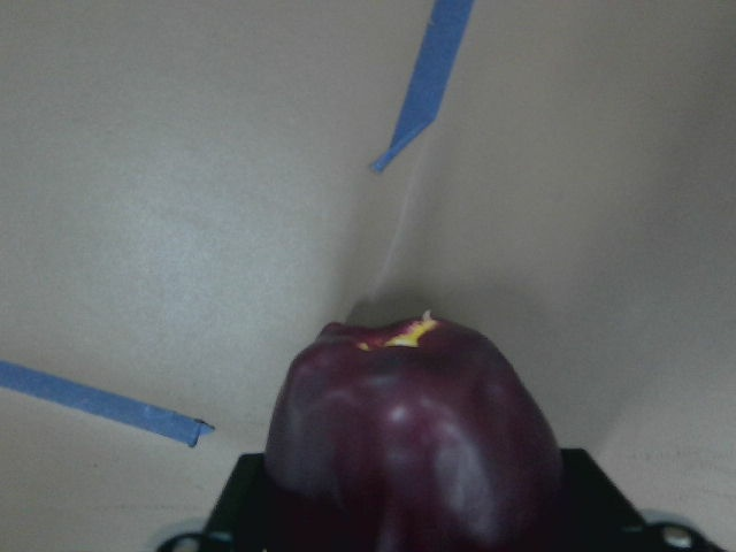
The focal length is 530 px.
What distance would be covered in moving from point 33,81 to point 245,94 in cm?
6.2

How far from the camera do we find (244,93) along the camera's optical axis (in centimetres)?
15.0

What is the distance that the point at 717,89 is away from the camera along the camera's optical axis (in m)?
0.14

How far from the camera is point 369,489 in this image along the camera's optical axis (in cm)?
12.5

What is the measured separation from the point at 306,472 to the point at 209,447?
6.4 centimetres

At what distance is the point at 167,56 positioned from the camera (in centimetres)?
14.9

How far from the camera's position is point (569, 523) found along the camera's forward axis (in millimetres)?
130

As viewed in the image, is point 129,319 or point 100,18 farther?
point 129,319

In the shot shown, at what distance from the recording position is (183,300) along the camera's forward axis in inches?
6.57

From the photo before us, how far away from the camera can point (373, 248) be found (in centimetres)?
15.9

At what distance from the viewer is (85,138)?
15.6 cm

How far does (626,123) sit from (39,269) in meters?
0.18

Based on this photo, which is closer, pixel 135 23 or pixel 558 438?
pixel 135 23

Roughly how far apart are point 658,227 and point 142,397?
0.553 feet

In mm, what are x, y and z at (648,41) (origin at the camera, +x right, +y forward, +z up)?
(73, 141, 62)

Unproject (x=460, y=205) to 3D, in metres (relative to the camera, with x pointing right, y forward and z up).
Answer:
(0.026, 0.155, 0.020)

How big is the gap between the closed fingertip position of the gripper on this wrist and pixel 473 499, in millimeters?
43

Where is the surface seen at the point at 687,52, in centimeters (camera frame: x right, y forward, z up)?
(8.4, 14.1, 5.9)

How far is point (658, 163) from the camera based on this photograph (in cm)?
14.9

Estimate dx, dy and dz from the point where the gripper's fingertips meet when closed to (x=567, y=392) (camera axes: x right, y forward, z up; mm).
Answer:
(50, 8, 21)

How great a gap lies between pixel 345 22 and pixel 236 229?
0.216 ft

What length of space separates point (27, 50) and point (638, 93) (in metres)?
0.17

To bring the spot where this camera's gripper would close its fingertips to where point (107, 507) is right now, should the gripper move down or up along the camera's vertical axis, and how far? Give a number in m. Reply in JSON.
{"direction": "down", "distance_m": 0.024}

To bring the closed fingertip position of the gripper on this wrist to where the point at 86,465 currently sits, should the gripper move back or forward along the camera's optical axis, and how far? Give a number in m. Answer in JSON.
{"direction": "forward", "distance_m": 0.025}

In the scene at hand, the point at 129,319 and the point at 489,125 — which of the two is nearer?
the point at 489,125
